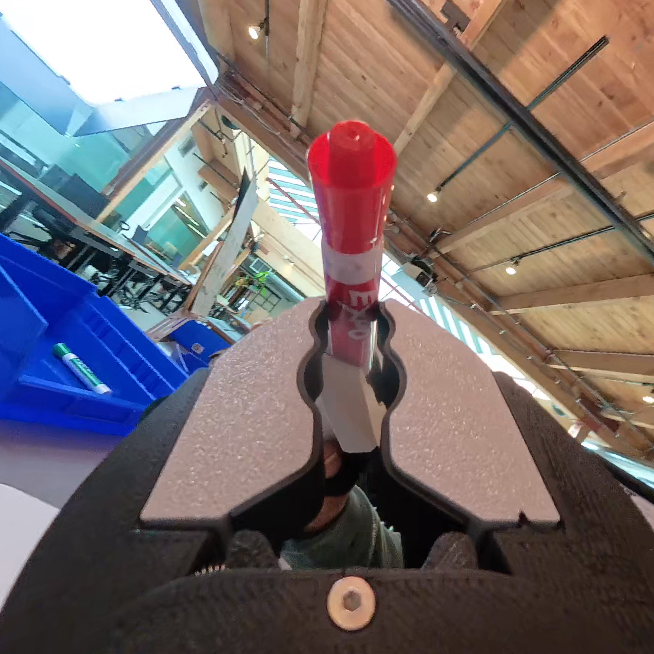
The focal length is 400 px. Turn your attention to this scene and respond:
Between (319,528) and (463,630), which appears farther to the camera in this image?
(319,528)

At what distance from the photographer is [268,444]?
0.251ft

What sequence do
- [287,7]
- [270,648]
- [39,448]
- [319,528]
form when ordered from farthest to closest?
1. [287,7]
2. [39,448]
3. [319,528]
4. [270,648]

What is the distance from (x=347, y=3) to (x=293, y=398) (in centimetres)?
418.0

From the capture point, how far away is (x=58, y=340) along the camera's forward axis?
655 millimetres

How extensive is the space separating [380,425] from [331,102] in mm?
5120

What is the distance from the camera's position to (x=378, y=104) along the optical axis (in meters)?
4.086

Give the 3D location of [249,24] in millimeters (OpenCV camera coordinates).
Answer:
(-827, -3290, 4474)

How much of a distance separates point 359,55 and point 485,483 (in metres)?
4.430

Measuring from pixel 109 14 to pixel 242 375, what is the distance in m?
0.627

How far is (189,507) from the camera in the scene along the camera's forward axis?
6.6 cm

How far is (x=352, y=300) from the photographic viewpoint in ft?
0.400

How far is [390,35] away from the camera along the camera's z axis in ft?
10.706

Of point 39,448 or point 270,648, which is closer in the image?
point 270,648

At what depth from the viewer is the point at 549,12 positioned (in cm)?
229.2

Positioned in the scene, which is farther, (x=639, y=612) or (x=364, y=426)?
(x=364, y=426)

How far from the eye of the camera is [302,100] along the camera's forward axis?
15.170 ft

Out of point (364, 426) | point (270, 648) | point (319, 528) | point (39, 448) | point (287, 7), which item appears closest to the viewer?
point (270, 648)

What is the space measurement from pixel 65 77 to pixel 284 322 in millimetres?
780

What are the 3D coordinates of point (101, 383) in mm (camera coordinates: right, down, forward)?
(-308, 80, 574)

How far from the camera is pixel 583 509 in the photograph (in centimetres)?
6.2

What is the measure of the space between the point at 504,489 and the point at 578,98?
3393 millimetres

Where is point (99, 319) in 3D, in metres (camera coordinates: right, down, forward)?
(-0.354, -0.010, 0.654)
